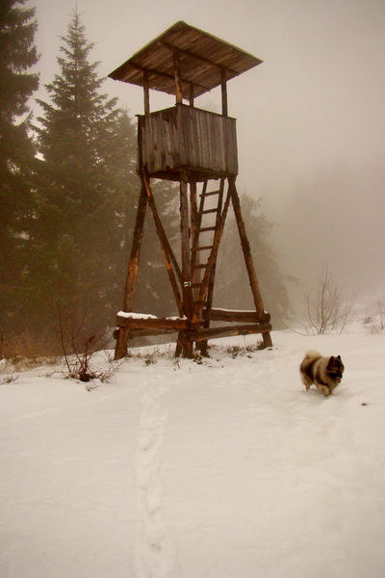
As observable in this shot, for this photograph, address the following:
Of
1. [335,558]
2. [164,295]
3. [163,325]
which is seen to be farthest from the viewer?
[164,295]

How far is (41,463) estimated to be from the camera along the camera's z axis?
3.12 m

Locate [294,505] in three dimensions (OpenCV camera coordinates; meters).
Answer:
(0.71, 1.51, 2.54)

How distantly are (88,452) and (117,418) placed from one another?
1004 mm

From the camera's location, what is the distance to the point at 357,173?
213ft

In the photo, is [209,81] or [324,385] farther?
[209,81]

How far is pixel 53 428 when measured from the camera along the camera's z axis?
395 cm

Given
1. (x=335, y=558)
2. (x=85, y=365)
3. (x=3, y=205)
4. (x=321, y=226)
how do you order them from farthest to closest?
(x=321, y=226) → (x=3, y=205) → (x=85, y=365) → (x=335, y=558)

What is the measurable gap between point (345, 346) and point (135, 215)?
13.2 meters

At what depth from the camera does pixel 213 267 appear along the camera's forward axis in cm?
1019

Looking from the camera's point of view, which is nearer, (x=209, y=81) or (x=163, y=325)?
(x=163, y=325)

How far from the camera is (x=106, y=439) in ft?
12.2

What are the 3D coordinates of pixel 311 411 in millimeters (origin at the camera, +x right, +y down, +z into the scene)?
(1453, 1500, 4457)

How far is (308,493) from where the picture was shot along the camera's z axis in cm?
268

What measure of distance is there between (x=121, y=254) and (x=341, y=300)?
34021mm

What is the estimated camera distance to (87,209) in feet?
52.4

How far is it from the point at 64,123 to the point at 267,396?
17.7 metres

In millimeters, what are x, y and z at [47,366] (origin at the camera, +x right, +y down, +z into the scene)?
(-3201, 1712, 8055)

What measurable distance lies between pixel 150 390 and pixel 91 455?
2.53 m

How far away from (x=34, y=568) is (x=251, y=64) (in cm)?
1101

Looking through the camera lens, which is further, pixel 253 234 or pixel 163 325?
pixel 253 234

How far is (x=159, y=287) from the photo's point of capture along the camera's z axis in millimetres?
20359

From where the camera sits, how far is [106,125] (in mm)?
18516
